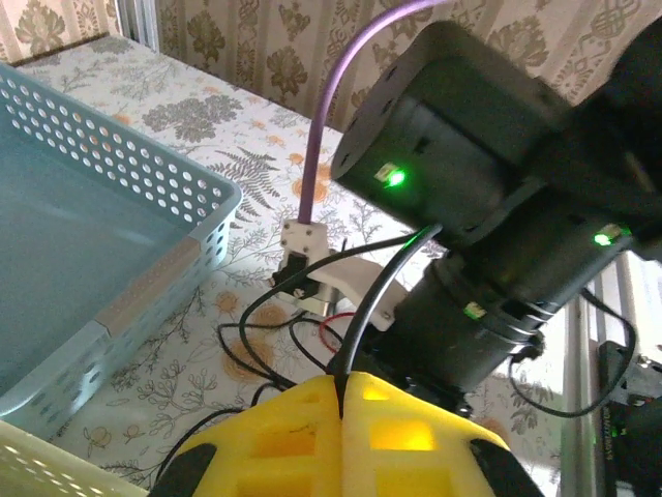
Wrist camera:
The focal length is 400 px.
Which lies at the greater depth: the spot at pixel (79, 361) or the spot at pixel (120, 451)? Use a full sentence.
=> Comparing the spot at pixel (79, 361) with the spot at pixel (120, 451), the object at greater depth is the spot at pixel (120, 451).
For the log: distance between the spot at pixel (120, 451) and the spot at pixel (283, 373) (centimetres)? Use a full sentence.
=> The Euclidean distance from the spot at pixel (120, 451) to the spot at pixel (283, 373) measures 11.8 cm.
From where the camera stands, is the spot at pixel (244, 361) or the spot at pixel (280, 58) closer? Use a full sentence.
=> Of the spot at pixel (244, 361) and the spot at pixel (280, 58), nearest the camera position is the spot at pixel (244, 361).
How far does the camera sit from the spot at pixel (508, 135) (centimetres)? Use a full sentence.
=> Looking through the camera, the spot at pixel (508, 135) is about 13.1 cm away.
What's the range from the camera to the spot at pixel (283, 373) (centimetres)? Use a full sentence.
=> Along the camera's viewing axis, the spot at pixel (283, 373) is 31.3 cm out.
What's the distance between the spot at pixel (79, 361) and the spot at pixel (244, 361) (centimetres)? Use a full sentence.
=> A string stretched from the spot at pixel (79, 361) to the spot at pixel (244, 361) would measure 12.0 cm.
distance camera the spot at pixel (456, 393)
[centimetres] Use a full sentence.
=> Seen from the camera, the spot at pixel (456, 393) lies at a depth of 18.8 cm.
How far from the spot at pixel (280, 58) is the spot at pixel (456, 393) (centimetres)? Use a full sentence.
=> Measured point to point, the spot at pixel (456, 393) and the spot at pixel (280, 58) are 54.3 cm apart.
